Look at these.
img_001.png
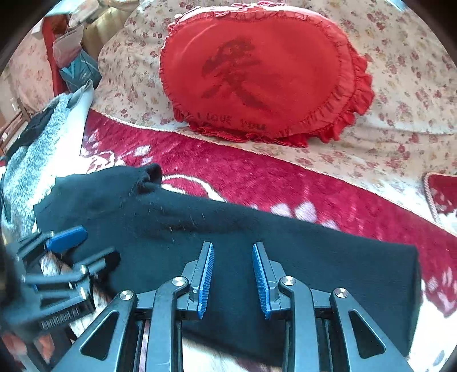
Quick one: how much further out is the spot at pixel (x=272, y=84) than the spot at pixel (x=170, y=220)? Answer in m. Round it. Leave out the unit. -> 0.07
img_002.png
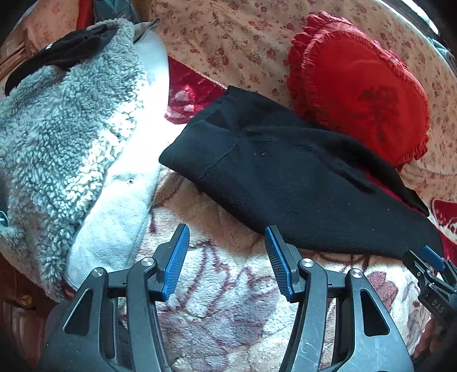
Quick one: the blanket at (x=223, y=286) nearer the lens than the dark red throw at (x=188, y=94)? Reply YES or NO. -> YES
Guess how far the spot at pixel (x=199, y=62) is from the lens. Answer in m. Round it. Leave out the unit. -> 0.38
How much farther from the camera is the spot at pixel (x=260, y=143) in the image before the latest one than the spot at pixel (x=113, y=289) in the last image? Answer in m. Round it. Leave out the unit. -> 0.25
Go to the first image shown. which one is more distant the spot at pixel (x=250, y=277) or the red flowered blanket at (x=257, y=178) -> red flowered blanket at (x=257, y=178)
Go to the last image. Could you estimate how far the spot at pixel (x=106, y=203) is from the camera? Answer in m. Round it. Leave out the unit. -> 0.15
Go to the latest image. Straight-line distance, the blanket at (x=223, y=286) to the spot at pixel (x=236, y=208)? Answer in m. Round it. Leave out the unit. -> 0.07
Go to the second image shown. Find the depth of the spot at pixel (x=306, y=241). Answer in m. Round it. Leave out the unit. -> 0.14
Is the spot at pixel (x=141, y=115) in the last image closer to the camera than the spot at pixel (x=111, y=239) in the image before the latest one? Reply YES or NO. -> NO
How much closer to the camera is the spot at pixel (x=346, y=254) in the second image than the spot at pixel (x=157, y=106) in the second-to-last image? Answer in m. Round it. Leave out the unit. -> 0.28
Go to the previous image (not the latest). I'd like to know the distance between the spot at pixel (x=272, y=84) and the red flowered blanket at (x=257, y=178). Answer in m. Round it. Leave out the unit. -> 0.16
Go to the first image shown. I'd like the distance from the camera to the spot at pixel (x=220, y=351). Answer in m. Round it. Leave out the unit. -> 0.11
